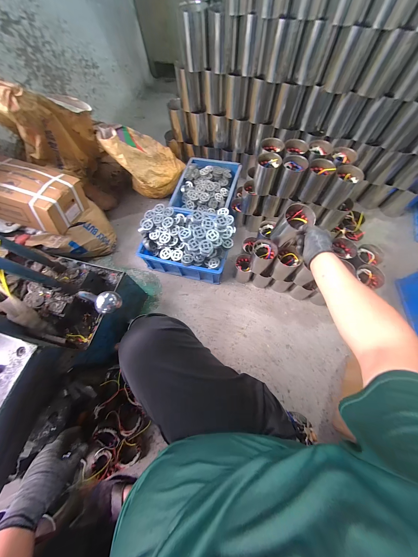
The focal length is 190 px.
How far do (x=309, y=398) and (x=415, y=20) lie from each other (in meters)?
1.294

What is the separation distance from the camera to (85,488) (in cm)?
67.8

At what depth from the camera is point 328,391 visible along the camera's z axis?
2.546 feet

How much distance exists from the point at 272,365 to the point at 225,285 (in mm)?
410

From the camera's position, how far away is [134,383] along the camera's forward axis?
1.217ft

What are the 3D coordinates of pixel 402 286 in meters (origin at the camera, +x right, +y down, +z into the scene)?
(0.939, 0.039, 0.941)

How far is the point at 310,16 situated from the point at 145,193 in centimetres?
95.9

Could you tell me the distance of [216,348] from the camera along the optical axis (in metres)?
0.849

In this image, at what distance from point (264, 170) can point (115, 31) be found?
177.2 centimetres

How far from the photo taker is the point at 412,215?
3.641 ft

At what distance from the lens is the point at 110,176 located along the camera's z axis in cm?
116.9

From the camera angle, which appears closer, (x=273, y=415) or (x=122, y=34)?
(x=273, y=415)

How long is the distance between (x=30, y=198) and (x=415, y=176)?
1710mm

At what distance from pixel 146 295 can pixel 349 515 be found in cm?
91.6

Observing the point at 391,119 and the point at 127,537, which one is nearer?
the point at 127,537

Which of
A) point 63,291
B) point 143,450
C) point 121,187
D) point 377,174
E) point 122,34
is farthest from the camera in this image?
point 122,34

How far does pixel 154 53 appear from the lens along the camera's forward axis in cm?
181.3

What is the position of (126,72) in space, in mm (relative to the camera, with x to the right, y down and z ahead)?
(-677, -1680, 1584)

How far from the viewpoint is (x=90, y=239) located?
947 mm

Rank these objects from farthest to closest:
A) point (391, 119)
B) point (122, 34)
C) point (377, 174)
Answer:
point (122, 34) > point (377, 174) > point (391, 119)

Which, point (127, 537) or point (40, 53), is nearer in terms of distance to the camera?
point (127, 537)

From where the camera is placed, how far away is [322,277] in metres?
0.477

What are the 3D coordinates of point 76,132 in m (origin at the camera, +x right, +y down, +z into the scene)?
(-0.557, -0.611, 0.813)
